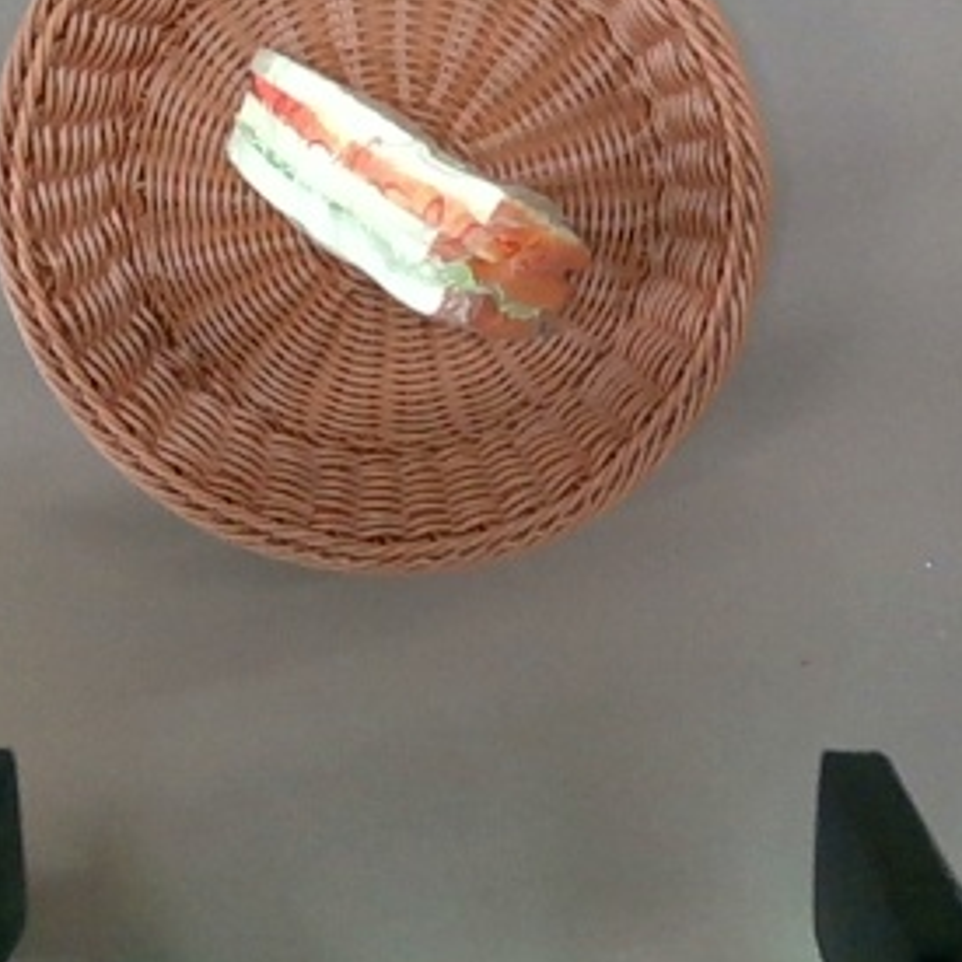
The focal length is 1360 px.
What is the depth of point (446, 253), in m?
0.441
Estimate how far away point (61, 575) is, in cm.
61.2
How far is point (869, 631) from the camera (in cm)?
62.1
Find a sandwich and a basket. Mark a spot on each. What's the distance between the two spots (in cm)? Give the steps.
Sandwich: at (407, 194), depth ≈ 45.5 cm
Basket: at (120, 362), depth ≈ 54.8 cm
Difference across the image ≈ 13.7 cm
Depth difference = 54.8 - 45.5 = 9.3 cm
Straight-line distance = √(difference across the image² + depth difference²) = √(13.7² + 9.3²) = 16.6 cm
